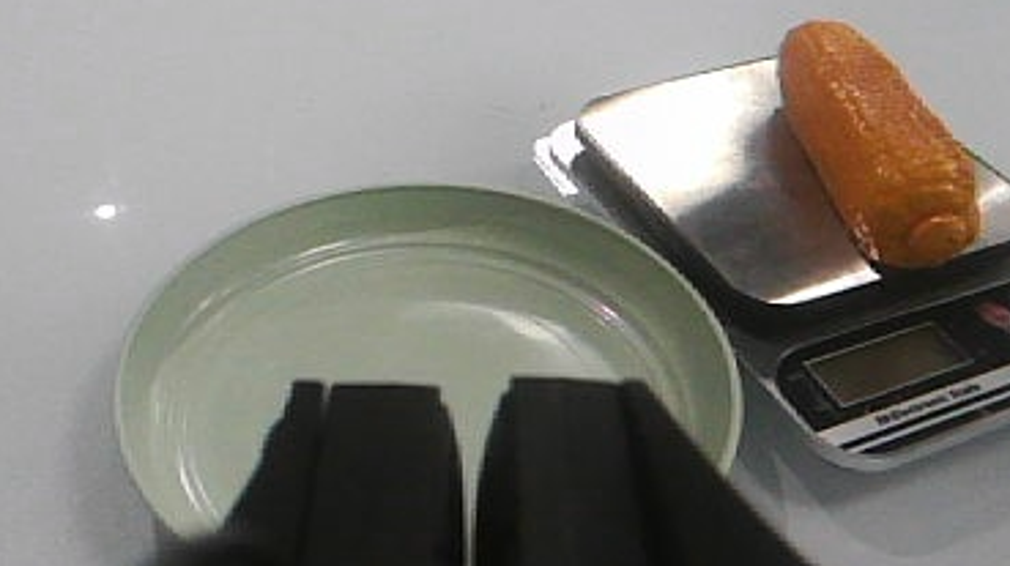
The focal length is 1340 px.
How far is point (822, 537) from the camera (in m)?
0.417
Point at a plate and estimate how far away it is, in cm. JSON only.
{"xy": [455, 288], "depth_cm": 49.6}
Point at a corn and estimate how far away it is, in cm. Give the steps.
Position in the image: (899, 179)
Edge pixels: (819, 173), (929, 111)
Apparent size = √((929 − 819)² + (173 − 111)²) = 126 px
Physical size ≈ 4.3 cm
Depth = focal length × physical size / apparent size = 1340 × 4.3 / 126 = 45.7 cm
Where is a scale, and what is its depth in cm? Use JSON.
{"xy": [888, 365], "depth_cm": 44.6}
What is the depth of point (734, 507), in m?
0.091
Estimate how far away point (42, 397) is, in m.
0.455
